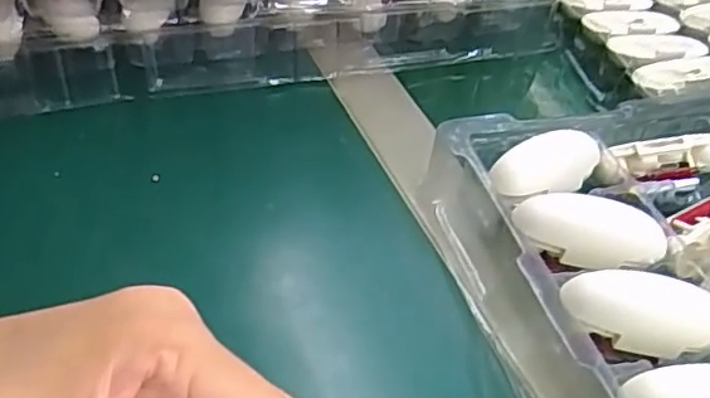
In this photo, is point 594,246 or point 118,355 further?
point 594,246

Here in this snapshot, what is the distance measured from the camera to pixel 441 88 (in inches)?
17.73

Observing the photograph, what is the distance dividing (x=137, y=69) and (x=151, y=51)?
0.050ft

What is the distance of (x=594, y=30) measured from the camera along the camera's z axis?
0.446 meters

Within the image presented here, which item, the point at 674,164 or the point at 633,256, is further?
the point at 674,164

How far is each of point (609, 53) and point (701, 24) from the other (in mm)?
81

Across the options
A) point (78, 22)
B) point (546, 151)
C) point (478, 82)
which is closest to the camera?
point (546, 151)

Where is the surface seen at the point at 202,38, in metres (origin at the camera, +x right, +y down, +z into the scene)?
(-0.085, -0.090, 0.395)

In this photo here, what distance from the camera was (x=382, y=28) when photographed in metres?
0.440

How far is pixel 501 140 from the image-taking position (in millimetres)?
340

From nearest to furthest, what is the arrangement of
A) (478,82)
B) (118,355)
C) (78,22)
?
1. (118,355)
2. (78,22)
3. (478,82)

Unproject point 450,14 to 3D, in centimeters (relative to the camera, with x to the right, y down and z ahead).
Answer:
(6.0, -11.6, 44.4)

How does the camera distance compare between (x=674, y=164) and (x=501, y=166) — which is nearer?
(x=501, y=166)

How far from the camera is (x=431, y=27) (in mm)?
454

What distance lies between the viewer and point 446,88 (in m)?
0.451

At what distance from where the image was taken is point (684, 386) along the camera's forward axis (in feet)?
0.788

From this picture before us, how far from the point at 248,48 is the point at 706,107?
253 mm

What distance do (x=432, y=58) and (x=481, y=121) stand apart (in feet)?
0.360

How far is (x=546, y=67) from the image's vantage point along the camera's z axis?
0.457 meters

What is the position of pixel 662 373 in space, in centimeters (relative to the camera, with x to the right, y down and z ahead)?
(10.6, 6.0, 24.4)

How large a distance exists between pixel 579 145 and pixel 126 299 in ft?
0.766

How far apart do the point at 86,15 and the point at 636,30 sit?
0.327 meters

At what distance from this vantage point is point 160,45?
39.6 centimetres
